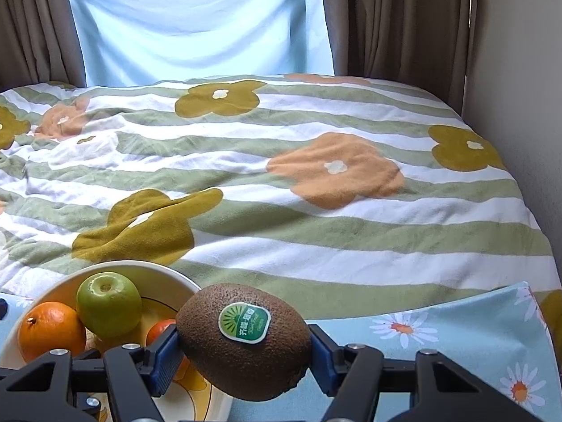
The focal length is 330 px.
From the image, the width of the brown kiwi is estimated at 5.3 centimeters.
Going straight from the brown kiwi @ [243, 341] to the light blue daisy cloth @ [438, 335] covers 21.2 centimeters.
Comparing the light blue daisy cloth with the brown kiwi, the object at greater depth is the light blue daisy cloth.
